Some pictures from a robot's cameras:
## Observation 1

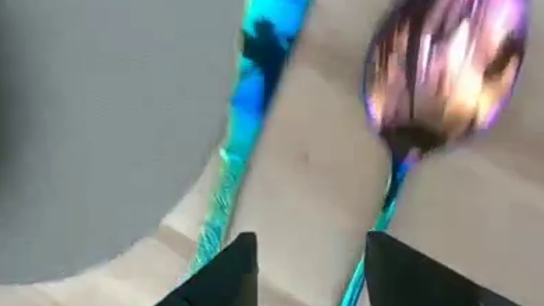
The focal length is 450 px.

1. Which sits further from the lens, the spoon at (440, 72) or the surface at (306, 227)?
the surface at (306, 227)
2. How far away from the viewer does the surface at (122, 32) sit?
18 centimetres
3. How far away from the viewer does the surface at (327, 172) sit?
17 centimetres
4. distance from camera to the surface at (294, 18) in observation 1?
16 centimetres
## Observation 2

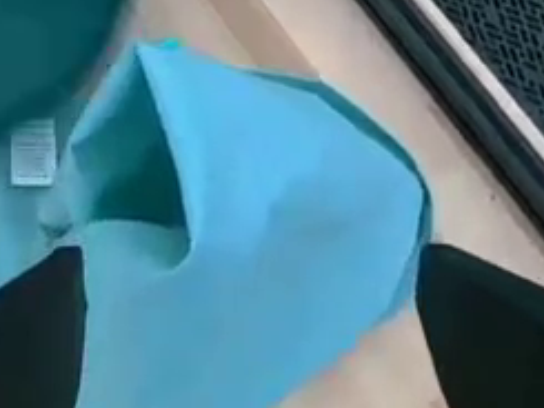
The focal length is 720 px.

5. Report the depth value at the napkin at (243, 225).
24 centimetres
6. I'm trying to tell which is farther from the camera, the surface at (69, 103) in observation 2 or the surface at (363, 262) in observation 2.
the surface at (69, 103) in observation 2
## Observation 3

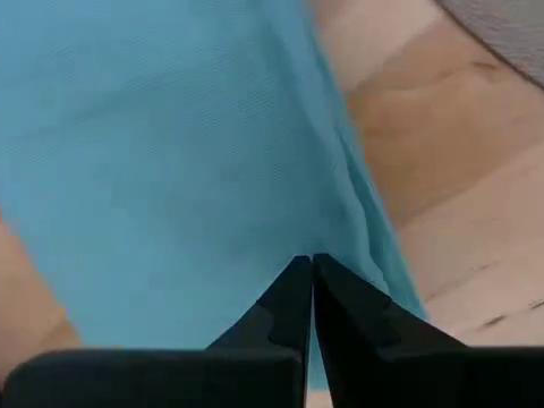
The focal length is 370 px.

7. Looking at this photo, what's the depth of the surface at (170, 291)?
13 centimetres
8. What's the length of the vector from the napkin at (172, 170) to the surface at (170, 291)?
4 centimetres
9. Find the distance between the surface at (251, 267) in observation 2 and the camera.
26 centimetres
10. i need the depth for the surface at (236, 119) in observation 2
25 centimetres
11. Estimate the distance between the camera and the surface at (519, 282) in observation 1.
16 centimetres
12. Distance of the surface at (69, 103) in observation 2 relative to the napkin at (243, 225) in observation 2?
21 centimetres
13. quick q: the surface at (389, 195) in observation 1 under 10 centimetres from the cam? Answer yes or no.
no
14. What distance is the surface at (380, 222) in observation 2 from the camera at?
35 centimetres
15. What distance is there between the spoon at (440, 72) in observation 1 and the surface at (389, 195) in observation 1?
5 centimetres
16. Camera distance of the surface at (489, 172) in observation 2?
45 centimetres
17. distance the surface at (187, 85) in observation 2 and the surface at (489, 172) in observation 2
26 centimetres
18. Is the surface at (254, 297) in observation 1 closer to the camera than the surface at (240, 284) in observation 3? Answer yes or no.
yes
